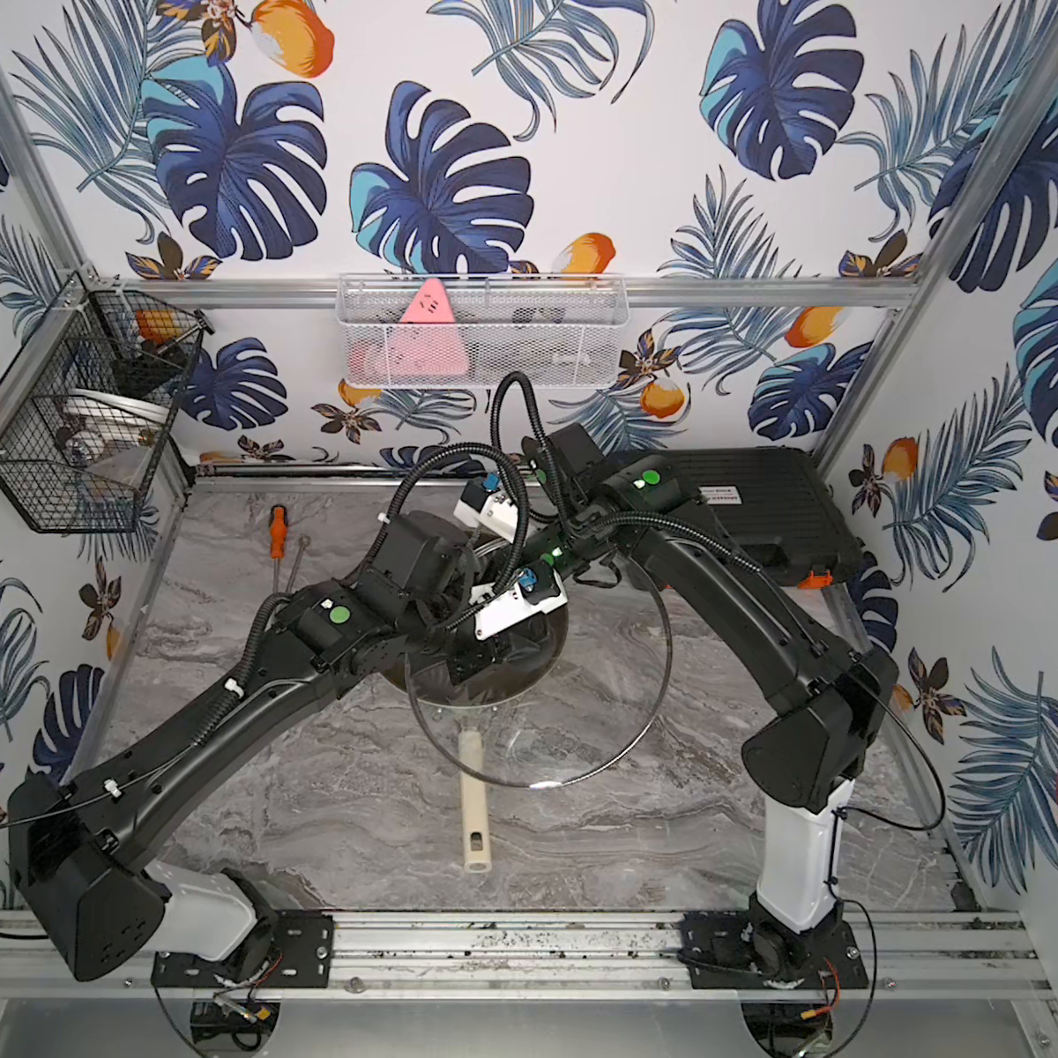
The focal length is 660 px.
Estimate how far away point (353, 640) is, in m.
0.497
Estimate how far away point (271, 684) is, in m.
0.473
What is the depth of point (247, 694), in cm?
46.7
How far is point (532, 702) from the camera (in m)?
0.967
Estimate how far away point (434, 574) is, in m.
0.557
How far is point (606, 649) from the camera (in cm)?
102.6
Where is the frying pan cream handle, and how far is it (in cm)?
(471, 747), 83.3 cm
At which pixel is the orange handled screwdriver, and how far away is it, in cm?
(279, 529), 115.0 cm
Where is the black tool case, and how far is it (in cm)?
(776, 494), 113.4 cm
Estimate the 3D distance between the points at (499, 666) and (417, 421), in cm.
67.1
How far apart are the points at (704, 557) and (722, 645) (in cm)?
7.7
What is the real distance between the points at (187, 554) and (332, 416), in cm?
35.0
